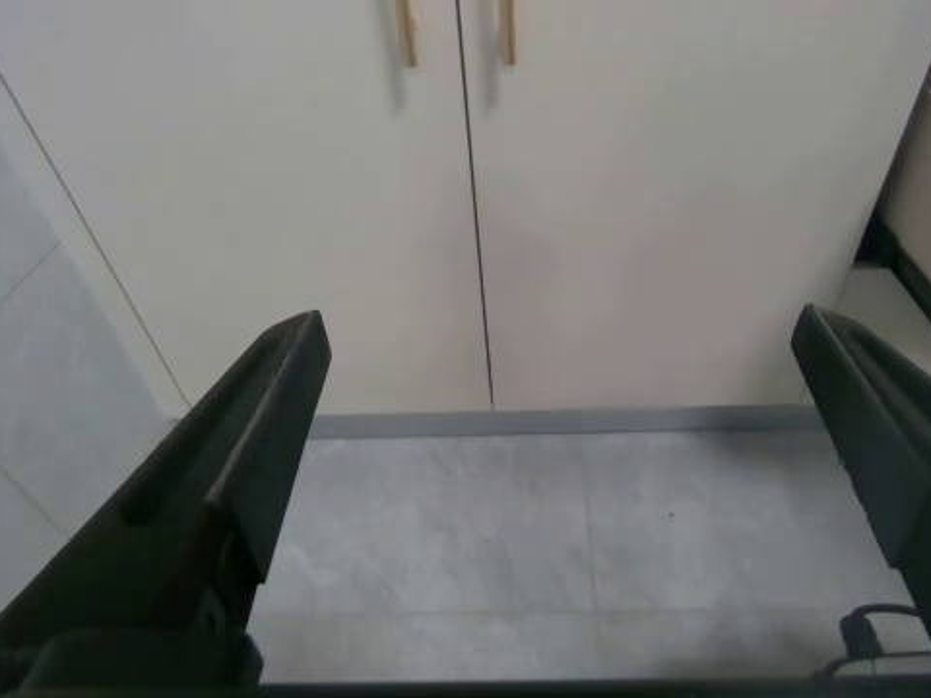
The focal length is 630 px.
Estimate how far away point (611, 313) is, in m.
0.75
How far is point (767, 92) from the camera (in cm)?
56.8
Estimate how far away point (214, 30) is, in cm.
51.2
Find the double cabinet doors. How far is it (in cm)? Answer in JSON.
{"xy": [481, 194], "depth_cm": 63.6}
